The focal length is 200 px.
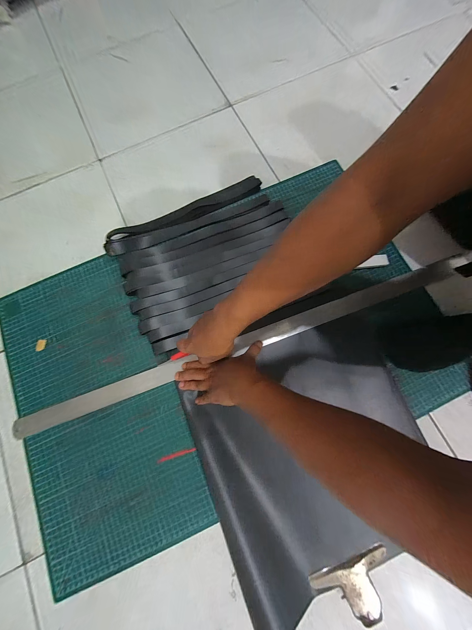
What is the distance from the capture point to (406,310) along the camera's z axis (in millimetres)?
416

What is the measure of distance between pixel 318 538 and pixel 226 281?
49.8 centimetres

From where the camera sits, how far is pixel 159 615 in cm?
33.9

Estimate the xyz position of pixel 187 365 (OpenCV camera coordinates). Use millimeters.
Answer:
(-97, 102, 406)

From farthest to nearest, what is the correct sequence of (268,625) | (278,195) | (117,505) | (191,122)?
(191,122)
(278,195)
(117,505)
(268,625)

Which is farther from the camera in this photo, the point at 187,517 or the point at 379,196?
the point at 187,517

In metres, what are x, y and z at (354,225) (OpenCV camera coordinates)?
(0.115, -0.087, 0.196)

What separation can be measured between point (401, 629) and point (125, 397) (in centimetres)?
64.4

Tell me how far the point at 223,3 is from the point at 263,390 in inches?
47.78

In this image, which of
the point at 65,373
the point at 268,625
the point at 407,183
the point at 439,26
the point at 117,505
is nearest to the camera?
the point at 407,183

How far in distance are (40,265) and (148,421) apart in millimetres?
437

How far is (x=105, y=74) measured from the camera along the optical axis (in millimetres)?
645

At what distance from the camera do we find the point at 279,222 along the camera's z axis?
475mm

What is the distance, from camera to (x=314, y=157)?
538 millimetres

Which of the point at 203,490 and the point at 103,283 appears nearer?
the point at 203,490

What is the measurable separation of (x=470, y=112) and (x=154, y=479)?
60.0cm

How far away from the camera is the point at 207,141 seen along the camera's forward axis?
21.06 inches

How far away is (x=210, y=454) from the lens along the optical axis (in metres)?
0.386

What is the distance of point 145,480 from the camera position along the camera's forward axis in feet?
1.272

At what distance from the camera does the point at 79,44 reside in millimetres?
595

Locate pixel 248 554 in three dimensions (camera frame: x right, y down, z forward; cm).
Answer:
(2.1, 39.3, 32.9)

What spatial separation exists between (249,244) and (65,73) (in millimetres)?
778

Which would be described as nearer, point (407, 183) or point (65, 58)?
point (407, 183)
